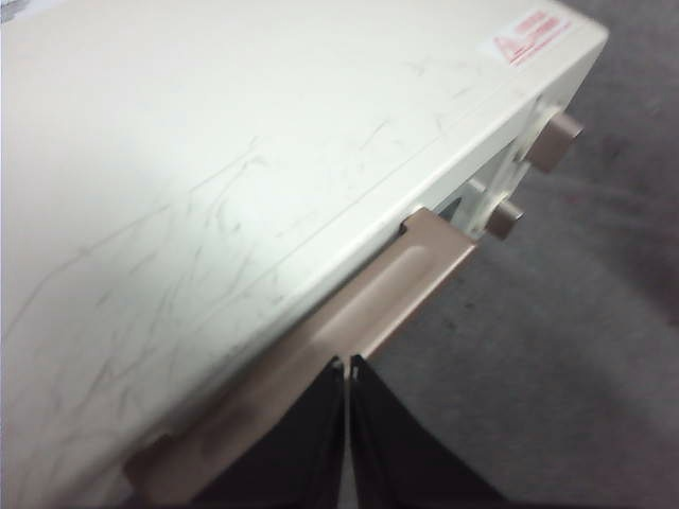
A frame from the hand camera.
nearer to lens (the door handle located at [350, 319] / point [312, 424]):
point [312, 424]
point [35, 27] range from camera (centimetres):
20.3
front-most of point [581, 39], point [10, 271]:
point [10, 271]
